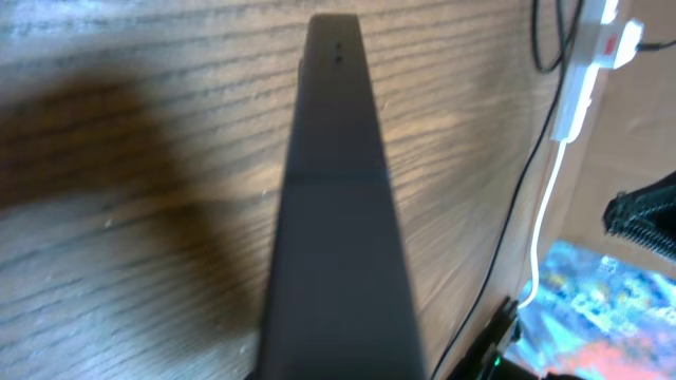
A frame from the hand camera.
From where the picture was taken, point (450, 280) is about 34.6 centimetres away.
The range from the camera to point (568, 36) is 39.8 centimetres.
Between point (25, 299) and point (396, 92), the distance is 17.3 centimetres.
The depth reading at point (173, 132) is 10.8 centimetres.
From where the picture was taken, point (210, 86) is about 11.3 centimetres away.
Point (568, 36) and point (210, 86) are 44.8 centimetres apart.
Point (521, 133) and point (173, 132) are 37.3 centimetres apart.
